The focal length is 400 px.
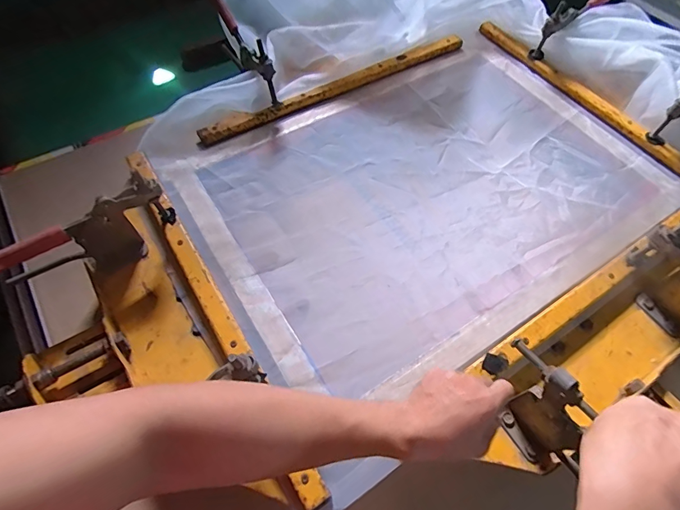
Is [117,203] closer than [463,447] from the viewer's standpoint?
No

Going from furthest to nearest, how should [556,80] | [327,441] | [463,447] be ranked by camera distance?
1. [556,80]
2. [463,447]
3. [327,441]

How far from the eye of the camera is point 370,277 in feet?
1.93

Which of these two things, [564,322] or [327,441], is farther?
[564,322]

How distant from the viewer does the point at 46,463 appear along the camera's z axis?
24.1 centimetres

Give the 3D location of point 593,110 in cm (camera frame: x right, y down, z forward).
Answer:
(49.7, -28.2, 77.6)

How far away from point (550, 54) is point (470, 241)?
0.50 m

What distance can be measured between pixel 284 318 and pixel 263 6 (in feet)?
2.47

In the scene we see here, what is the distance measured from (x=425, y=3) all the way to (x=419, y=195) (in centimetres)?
39.4

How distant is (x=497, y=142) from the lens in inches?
29.60

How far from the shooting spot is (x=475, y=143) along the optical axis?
0.75 metres

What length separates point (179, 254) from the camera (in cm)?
59.4

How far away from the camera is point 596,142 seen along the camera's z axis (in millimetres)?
744

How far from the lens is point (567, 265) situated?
597 mm

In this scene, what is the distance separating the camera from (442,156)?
73.1cm

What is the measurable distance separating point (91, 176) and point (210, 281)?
48.4 centimetres

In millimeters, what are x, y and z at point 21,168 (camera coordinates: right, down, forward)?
(-624, -170, 801)

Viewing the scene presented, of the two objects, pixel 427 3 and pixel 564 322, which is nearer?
pixel 564 322

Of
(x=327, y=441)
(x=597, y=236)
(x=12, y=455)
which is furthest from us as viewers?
(x=597, y=236)

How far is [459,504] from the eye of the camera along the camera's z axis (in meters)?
0.50

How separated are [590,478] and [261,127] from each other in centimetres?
69.7

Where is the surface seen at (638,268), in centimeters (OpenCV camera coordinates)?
(45.2, 2.0, 59.8)

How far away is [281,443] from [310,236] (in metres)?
0.34
